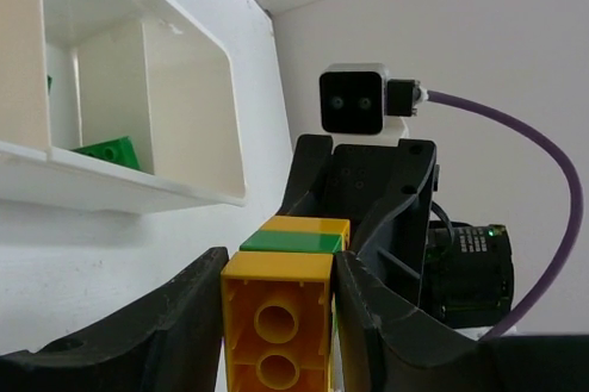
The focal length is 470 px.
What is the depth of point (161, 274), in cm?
40.8
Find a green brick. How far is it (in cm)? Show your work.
Pixel: (265, 241)
Edge pixels: (247, 240), (341, 244)
Span in pixels = √((341 − 247)² + (244 − 240)²) = 94 px
Actual span ≈ 3.1 cm
Depth = focal length × actual span / span in pixels = 470 × 3.1 / 94 = 15.5 cm
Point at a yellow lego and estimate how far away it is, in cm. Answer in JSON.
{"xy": [276, 292], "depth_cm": 13.1}
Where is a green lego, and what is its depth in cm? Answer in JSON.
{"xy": [117, 151], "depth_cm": 28.3}
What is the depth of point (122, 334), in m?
0.08
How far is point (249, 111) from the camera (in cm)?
67.9
